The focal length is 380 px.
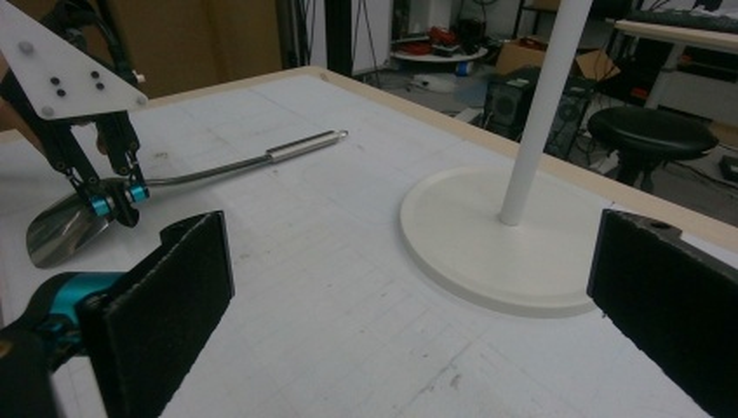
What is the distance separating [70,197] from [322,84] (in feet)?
1.561

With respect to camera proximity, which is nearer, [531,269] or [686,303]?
[686,303]

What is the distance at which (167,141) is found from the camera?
0.510m

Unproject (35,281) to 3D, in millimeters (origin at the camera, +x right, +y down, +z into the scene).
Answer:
(-268, 59, 302)

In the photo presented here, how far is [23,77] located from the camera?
216 mm

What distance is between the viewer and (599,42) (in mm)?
2854

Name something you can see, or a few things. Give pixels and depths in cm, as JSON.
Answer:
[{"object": "spatula", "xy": [60, 229], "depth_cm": 31.8}]

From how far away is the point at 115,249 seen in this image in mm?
334

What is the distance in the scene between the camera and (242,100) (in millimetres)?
639

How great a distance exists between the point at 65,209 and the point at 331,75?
1.894 feet

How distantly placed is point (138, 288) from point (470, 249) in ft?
0.965

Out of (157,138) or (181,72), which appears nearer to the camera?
(157,138)

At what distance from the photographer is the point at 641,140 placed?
3.416 ft

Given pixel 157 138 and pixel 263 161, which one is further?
pixel 157 138

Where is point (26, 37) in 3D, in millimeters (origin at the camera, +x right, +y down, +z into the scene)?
(-195, -97, 215)

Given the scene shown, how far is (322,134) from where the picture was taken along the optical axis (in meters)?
0.503

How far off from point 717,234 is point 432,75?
2.763 meters

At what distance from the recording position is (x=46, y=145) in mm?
274
